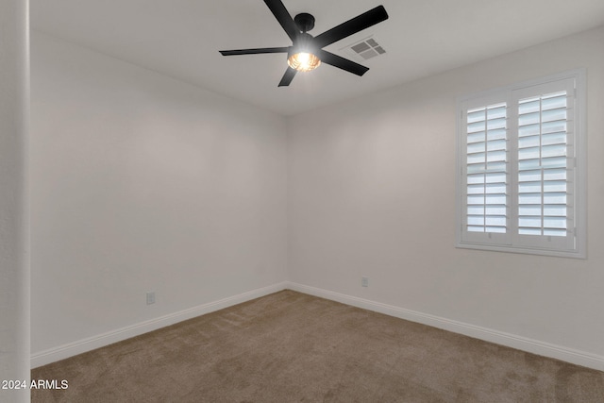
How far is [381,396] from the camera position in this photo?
6.84ft

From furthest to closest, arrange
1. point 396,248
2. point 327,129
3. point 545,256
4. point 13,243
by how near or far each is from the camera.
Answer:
point 327,129 > point 396,248 > point 545,256 > point 13,243

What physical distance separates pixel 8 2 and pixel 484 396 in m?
2.88

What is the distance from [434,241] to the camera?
328 cm

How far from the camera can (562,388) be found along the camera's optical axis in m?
2.18

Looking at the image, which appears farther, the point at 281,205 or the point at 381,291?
the point at 281,205

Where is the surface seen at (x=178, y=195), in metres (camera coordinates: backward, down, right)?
(-3.41, -0.06, -1.39)

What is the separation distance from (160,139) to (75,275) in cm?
153

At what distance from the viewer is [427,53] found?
283 centimetres

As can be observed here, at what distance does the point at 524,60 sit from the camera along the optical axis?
2.76m

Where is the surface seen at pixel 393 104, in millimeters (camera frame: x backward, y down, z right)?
(-3604, -1158, 1085)

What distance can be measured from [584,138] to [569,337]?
1658mm

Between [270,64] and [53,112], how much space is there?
195 cm

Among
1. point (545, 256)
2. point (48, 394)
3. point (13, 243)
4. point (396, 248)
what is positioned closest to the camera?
point (13, 243)

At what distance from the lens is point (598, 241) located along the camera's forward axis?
243cm

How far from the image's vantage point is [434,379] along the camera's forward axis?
2275mm

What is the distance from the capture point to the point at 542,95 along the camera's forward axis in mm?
2652

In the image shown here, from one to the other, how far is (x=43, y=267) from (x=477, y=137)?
4082 millimetres

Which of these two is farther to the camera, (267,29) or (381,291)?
(381,291)

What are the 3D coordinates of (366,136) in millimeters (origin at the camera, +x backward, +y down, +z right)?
(-3854, -830, 824)

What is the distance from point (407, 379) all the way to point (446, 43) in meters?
2.80

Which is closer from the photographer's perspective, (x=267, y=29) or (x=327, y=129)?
(x=267, y=29)

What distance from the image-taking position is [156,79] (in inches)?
127
